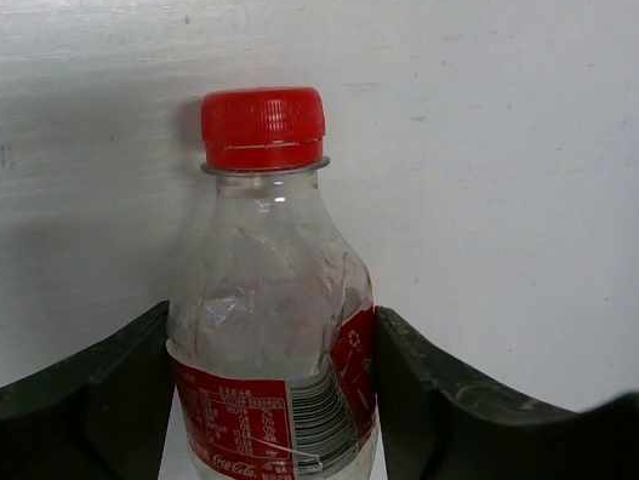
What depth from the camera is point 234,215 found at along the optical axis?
0.375 feet

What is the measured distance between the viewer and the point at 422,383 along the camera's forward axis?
8.5cm

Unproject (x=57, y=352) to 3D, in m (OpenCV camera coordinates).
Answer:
(-0.079, 0.034, 0.138)

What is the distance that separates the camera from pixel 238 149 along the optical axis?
108 mm

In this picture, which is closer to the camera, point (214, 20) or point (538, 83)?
point (214, 20)

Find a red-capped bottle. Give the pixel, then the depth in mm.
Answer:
[266,316], 106 mm

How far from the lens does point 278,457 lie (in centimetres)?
10.9

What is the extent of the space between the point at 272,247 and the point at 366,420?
0.046m

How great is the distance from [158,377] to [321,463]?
0.050 m

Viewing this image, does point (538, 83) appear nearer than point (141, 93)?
No

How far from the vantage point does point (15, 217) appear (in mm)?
120

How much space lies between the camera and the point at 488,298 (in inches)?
8.35

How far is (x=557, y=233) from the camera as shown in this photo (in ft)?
0.706

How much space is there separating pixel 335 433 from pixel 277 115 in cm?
7.6

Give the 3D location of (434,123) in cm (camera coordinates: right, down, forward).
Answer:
(3.9, -4.0, 16.6)

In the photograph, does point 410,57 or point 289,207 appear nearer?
point 289,207

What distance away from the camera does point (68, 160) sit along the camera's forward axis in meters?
0.121
